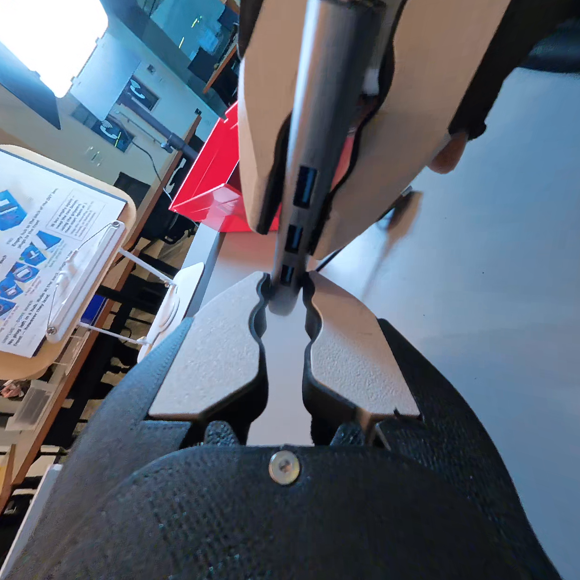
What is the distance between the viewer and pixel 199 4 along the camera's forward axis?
14.283ft

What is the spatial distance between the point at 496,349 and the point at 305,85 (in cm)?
15.5

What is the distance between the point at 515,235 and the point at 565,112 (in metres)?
0.090

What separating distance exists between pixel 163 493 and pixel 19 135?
557.9 cm

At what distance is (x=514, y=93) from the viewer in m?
0.198

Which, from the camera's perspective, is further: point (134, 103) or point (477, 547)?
point (134, 103)

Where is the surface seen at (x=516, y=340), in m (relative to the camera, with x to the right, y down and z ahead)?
(0.118, 0.027, 0.135)

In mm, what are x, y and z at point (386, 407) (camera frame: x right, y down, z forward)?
(25, 30, 65)

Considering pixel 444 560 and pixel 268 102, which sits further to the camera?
pixel 268 102

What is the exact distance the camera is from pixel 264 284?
0.119 meters

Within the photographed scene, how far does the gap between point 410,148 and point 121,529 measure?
11.2cm

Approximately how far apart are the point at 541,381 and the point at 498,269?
0.064 metres

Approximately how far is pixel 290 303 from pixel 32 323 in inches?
17.52

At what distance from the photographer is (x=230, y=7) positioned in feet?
13.039

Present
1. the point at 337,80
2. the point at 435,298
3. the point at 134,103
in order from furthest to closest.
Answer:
the point at 134,103, the point at 435,298, the point at 337,80

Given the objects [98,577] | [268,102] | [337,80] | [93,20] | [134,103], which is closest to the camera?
[98,577]

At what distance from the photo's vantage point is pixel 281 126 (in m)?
0.083

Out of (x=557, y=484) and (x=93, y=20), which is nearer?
(x=557, y=484)

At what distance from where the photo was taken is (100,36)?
0.563 metres

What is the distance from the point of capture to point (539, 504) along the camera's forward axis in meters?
0.107

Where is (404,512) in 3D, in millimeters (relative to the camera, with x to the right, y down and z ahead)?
(20, 39, 44)

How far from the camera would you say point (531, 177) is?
0.164 meters

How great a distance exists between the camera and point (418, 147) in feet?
0.259
